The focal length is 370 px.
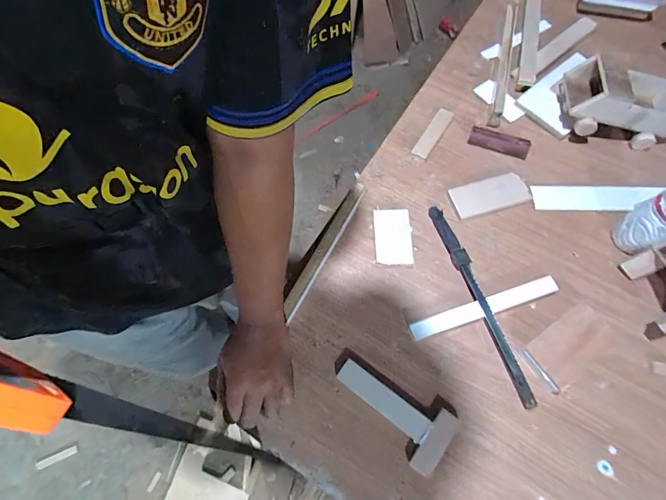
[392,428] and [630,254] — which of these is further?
[630,254]

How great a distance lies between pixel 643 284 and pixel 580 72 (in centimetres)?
35.7

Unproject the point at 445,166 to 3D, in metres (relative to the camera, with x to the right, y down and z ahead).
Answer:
(0.191, -0.143, 0.632)

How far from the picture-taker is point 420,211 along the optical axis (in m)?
0.601

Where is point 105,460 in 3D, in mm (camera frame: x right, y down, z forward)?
(-699, 646, 1143)

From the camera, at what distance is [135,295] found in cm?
40.0

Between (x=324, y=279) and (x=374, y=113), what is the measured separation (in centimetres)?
111.4

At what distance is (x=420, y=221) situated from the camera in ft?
1.943

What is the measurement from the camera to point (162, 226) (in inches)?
14.44

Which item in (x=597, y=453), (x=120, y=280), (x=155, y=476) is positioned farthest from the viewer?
(x=155, y=476)

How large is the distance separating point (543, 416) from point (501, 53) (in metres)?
0.616

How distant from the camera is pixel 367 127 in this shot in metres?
1.481

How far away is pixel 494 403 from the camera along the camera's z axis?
0.481 metres

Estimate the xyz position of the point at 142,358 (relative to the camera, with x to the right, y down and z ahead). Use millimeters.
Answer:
(-302, 171, 590)

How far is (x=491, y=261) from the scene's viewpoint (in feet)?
1.851

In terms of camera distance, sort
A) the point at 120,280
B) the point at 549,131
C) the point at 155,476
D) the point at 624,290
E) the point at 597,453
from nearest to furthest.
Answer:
the point at 120,280, the point at 597,453, the point at 624,290, the point at 549,131, the point at 155,476

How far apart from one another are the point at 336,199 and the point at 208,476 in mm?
1015

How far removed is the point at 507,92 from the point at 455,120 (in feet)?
0.314

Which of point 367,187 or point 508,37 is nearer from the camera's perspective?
point 367,187

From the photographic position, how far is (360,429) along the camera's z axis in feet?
1.578

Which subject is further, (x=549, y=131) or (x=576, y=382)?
(x=549, y=131)

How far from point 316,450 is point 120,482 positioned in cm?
99.1

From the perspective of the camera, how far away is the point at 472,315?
51.9 centimetres
